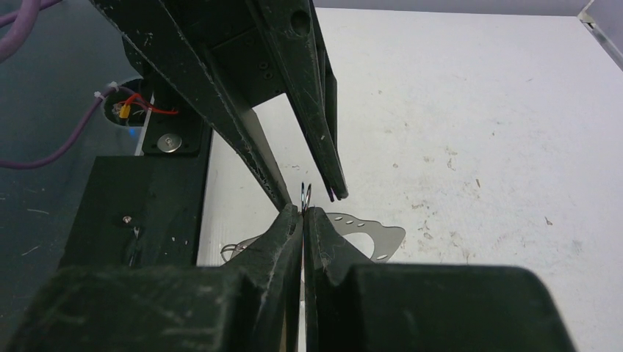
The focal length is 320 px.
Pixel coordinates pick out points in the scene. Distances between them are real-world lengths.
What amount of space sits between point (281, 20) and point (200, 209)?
0.29 metres

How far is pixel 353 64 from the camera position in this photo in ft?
1.73

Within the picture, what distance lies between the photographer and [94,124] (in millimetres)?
420

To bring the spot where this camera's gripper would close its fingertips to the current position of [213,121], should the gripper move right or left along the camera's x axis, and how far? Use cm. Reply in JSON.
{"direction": "left", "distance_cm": 3.8}

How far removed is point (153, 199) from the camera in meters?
0.37

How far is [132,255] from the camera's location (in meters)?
0.33

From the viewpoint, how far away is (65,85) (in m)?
0.45

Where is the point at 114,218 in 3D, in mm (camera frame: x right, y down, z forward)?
(-216, 47, 350)

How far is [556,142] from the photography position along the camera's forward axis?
465 millimetres

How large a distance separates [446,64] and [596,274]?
367 millimetres

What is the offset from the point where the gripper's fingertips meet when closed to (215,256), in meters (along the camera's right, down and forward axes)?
(-0.097, 0.068, 0.190)

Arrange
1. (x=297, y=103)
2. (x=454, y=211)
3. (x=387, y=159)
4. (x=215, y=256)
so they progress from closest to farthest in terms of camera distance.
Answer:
1. (x=297, y=103)
2. (x=215, y=256)
3. (x=454, y=211)
4. (x=387, y=159)

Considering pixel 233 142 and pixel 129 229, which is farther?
pixel 129 229

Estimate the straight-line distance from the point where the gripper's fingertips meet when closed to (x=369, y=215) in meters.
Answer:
0.24

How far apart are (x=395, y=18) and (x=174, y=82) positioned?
0.59 m

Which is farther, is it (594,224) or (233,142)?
(594,224)

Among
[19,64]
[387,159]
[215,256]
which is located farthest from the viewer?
[19,64]

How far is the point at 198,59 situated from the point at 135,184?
302 millimetres

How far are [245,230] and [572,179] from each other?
0.44 metres

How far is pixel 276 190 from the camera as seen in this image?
0.15 meters

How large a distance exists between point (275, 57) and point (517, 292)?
0.393 ft

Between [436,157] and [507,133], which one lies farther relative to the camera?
[507,133]

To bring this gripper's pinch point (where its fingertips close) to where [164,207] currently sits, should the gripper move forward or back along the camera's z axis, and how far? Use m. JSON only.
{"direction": "forward", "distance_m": 0.213}

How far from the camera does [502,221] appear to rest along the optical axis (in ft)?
1.27

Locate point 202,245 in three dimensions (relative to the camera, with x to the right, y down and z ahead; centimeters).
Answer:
(-11.5, 7.6, 34.4)

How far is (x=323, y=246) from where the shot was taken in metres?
0.10

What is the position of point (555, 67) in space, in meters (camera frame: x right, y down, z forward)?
(0.440, -0.193, 0.564)
